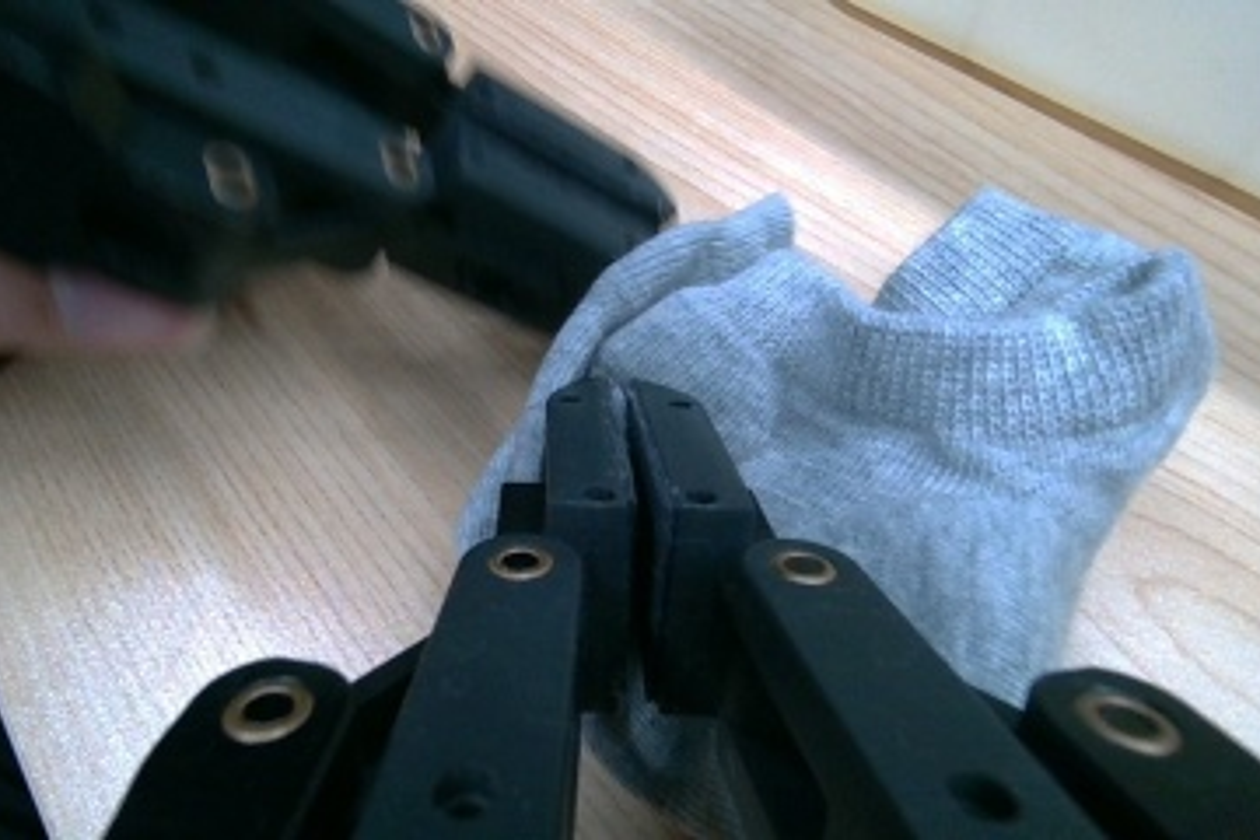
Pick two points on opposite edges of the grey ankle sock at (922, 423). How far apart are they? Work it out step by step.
Actual size ≈ 6.5 cm
Endpoints: (571, 322), (1136, 485)
Size in pixels = √((1136 − 571)² + (485 − 322)²) = 588 px
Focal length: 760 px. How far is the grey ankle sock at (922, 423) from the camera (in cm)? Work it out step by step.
Distance from the camera = focal length × actual size ÷ size in pixels = 760 × 6.5 ÷ 588 = 8.4 cm
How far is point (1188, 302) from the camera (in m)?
0.076
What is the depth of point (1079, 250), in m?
0.085
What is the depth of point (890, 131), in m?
0.165
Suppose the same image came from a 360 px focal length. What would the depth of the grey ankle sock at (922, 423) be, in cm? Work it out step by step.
Distance from the camera = focal length × actual size ÷ size in pixels = 360 × 6.5 ÷ 588 = 4.0 cm
